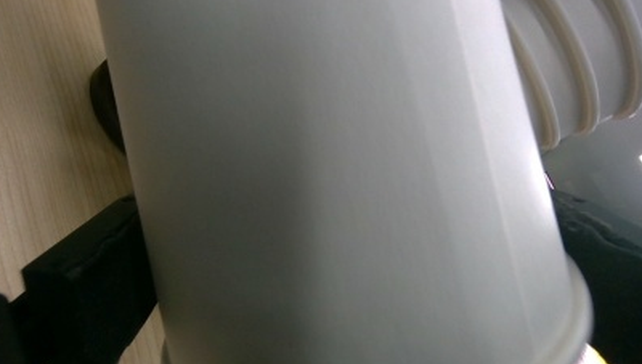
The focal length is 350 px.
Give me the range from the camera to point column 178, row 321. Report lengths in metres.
0.065 metres
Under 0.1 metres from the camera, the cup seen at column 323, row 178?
yep
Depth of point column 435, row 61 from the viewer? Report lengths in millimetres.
49 millimetres
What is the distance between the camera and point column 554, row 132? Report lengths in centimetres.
14.8 centimetres
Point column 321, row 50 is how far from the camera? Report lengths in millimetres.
52 millimetres
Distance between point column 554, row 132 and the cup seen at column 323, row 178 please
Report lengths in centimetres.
14.3 centimetres
